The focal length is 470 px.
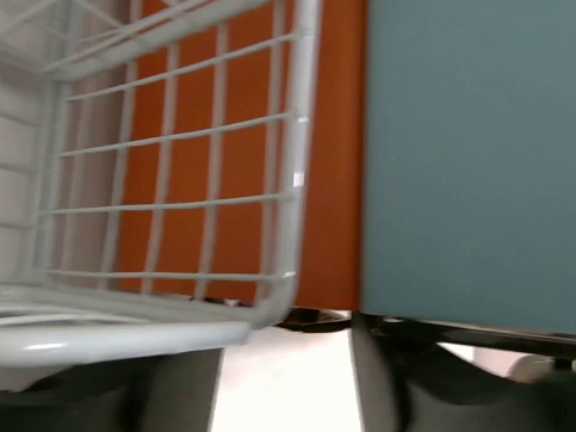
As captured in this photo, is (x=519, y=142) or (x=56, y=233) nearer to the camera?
(x=519, y=142)

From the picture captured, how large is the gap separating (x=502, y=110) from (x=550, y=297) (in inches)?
1.14

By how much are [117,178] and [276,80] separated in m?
0.056

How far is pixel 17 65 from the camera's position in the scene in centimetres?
11.3

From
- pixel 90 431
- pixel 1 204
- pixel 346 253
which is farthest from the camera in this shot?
pixel 1 204

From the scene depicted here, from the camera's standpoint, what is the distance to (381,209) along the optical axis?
0.268 feet

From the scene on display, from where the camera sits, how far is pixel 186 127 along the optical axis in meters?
0.104

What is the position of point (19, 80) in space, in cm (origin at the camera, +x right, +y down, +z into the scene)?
(-6.4, -3.2, 11.4)

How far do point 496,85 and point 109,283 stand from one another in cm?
10.2

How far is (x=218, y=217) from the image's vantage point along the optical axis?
0.317 ft

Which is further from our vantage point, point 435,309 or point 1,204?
point 1,204

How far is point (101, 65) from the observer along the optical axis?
115mm

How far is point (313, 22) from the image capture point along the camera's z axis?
76 millimetres

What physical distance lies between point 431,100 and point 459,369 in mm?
46

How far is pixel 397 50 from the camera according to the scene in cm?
8.2

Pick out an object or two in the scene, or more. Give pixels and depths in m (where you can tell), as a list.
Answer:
- teal wall (513, 130): 0.070 m
- mesh (155, 190)

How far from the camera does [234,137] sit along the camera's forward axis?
9.6 cm

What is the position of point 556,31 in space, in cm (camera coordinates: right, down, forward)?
(3.9, -2.7, 6.8)
